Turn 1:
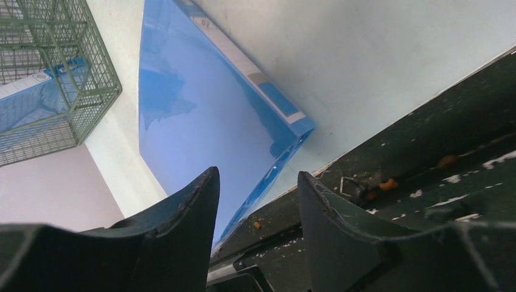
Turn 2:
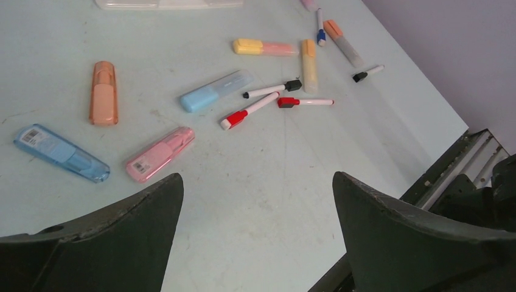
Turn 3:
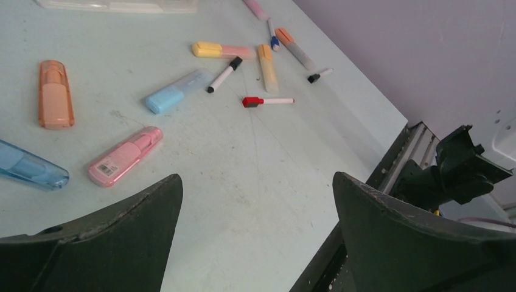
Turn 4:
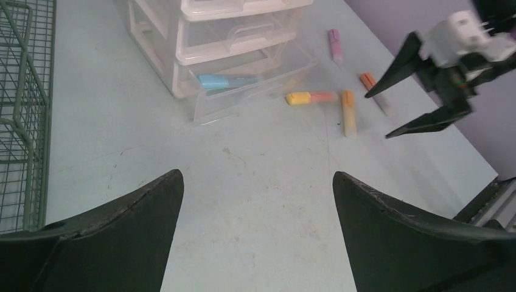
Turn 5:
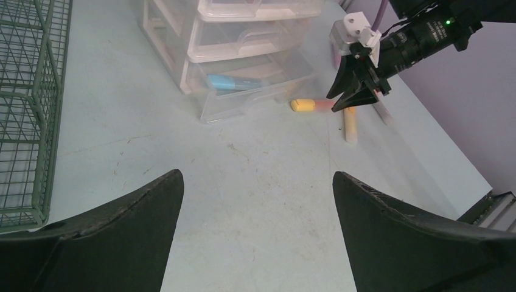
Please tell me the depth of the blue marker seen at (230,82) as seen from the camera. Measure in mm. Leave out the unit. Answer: 422
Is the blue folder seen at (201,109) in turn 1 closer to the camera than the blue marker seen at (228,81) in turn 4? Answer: yes
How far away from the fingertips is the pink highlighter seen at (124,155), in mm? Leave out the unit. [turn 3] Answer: 167
